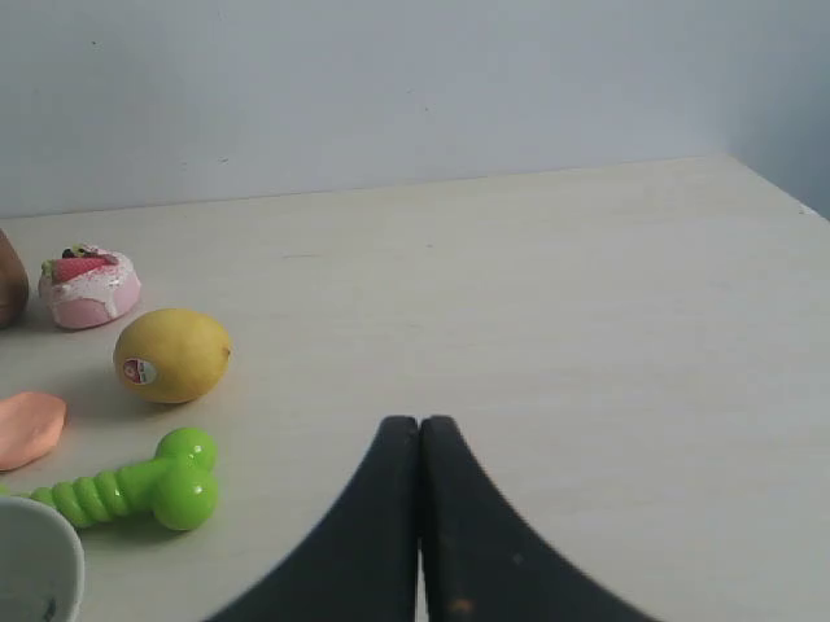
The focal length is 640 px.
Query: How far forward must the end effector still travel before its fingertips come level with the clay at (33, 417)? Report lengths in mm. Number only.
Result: 245
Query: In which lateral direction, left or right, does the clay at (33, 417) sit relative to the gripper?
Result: left
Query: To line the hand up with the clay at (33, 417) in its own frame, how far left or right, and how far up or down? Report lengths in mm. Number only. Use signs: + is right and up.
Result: [-232, -140]
